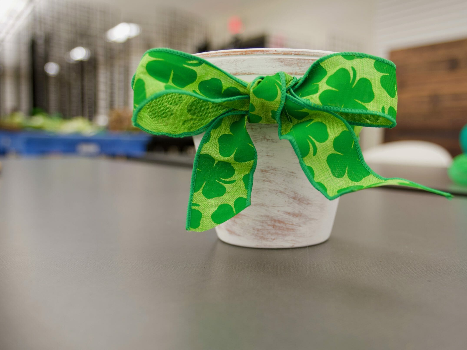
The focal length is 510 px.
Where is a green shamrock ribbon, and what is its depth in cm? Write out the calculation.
Pixel: (267, 101)
Opposite edges: (134, 121), (394, 124)
Size in the image = √((394 - 134)² + (124 - 121)²) = 260 px
True size ≈ 18.9 cm
Depth = focal length × true size / size in the image = 510 × 18.9 / 260 = 37.1 cm
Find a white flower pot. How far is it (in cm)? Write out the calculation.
Pixel: (275, 165)
Opposite edges: (260, 49), (285, 247)
Size in the image = √((285 - 260)² + (247 - 49)²) = 200 px
True size ≈ 16.1 cm
Depth = focal length × true size / size in the image = 510 × 16.1 / 200 = 41.1 cm
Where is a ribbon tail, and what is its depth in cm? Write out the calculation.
Pixel: (333, 155)
Opposite edges: (280, 120), (450, 197)
Size in the image = √((450 - 280)² + (197 - 120)²) = 187 px
True size ≈ 13.5 cm
Depth = focal length × true size / size in the image = 510 × 13.5 / 187 = 36.8 cm
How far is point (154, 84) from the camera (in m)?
0.351
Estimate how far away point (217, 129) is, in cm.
39.0
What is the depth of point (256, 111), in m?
0.368
